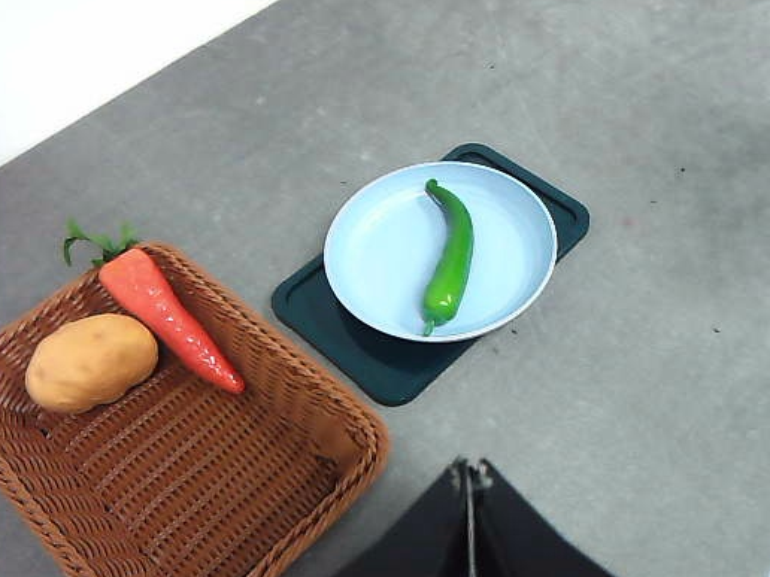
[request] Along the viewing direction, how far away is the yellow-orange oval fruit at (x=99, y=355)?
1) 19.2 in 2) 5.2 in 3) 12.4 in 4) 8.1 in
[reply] 1)
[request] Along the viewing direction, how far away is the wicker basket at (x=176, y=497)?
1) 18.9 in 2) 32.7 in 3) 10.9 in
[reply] 1)
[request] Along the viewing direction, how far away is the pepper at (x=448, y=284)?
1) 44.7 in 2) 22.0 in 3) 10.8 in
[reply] 2)
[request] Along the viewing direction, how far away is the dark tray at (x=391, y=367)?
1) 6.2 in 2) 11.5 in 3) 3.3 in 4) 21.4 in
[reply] 4)
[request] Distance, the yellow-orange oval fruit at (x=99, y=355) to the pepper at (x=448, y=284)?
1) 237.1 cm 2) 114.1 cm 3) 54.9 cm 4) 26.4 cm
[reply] 4)
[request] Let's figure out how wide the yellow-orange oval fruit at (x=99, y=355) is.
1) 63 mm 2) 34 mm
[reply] 1)
